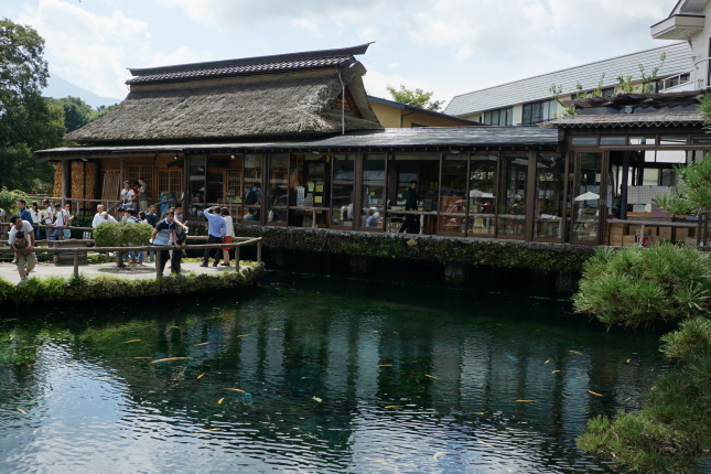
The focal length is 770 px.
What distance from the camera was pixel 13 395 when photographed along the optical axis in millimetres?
9071

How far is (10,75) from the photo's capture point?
41320 mm

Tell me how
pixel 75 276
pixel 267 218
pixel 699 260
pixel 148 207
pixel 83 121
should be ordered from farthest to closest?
1. pixel 83 121
2. pixel 148 207
3. pixel 267 218
4. pixel 75 276
5. pixel 699 260

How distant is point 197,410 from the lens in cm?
871

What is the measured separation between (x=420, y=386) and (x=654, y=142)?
9754 mm

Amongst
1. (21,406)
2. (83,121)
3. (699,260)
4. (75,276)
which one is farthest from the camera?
(83,121)

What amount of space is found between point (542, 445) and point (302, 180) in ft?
59.5

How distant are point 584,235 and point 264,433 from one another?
12090 millimetres

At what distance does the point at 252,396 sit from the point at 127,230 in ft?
34.9

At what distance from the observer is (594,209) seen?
1811cm

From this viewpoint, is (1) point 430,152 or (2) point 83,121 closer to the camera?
(1) point 430,152

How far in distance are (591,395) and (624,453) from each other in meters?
5.06

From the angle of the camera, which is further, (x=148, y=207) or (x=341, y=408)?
(x=148, y=207)

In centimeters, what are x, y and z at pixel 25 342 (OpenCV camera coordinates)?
(-515, 165, 1193)

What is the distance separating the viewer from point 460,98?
50.4 metres

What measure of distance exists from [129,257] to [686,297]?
54.9 ft

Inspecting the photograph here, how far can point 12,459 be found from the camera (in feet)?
23.1

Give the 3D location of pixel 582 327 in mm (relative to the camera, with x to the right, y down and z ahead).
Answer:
(4338, 1743, 14794)

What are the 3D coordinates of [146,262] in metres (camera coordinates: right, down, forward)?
(-5.25, 0.65, 19.24)

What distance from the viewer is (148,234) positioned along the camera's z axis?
63.0ft

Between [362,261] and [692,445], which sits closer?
[692,445]

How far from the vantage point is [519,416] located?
895cm

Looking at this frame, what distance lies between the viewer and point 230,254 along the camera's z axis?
76.6 feet
